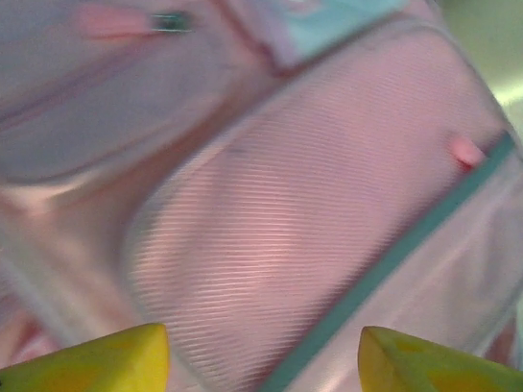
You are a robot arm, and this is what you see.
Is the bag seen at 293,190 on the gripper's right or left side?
Right
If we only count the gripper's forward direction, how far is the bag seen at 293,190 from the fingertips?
9.6 cm
